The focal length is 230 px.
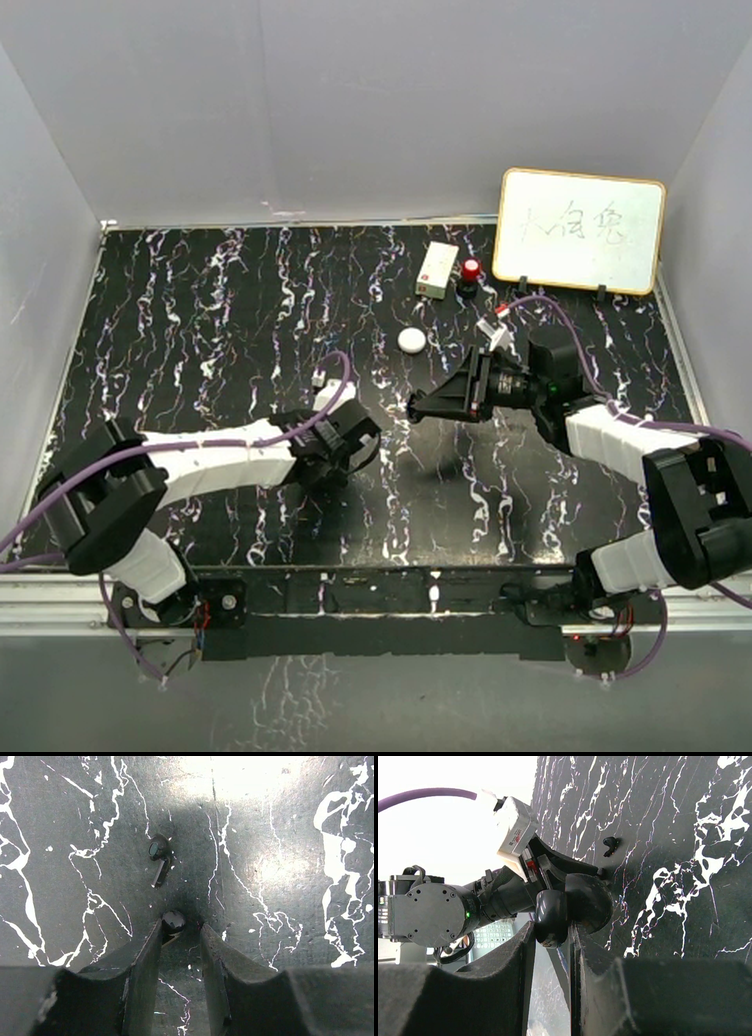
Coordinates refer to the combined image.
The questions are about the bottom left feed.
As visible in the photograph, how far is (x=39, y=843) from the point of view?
0.453ft

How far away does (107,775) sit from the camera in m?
0.123

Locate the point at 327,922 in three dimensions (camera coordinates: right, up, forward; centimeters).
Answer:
(9.2, -1.6, 14.5)

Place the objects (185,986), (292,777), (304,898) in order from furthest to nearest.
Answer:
(185,986), (304,898), (292,777)

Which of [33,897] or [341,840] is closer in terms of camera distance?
[341,840]

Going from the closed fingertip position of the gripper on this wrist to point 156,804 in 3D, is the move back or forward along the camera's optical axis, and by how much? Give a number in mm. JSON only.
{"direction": "back", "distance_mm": 23}

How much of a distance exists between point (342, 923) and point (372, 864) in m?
0.039

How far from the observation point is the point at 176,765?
0.119m

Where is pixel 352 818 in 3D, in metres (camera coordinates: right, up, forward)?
(0.092, 0.043, 0.123)

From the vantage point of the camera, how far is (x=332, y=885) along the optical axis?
136 millimetres

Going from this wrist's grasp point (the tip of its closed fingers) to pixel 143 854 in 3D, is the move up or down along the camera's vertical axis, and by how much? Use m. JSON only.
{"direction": "up", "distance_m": 0.044}

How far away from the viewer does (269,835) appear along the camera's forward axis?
0.422 feet

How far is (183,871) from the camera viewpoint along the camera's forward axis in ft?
0.456

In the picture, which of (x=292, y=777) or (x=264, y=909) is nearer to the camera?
(x=292, y=777)

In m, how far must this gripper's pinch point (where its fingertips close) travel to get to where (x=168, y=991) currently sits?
0.057

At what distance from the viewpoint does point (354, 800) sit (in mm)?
120

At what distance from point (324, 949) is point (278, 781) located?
4.33 inches

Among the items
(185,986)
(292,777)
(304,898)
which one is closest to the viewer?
(292,777)

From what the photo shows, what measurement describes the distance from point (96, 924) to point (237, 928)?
0.308 ft

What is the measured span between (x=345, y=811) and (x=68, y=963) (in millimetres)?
203

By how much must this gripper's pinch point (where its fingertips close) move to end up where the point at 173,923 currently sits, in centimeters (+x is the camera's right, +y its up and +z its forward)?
(-0.4, 0.3, -0.2)

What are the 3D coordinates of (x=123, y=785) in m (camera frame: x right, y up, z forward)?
(-0.032, 0.061, 0.124)

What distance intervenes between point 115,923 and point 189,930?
0.165ft

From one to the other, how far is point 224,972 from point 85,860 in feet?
0.366

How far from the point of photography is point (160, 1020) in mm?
182

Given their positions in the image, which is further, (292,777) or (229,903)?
(229,903)

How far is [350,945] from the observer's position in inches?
5.89
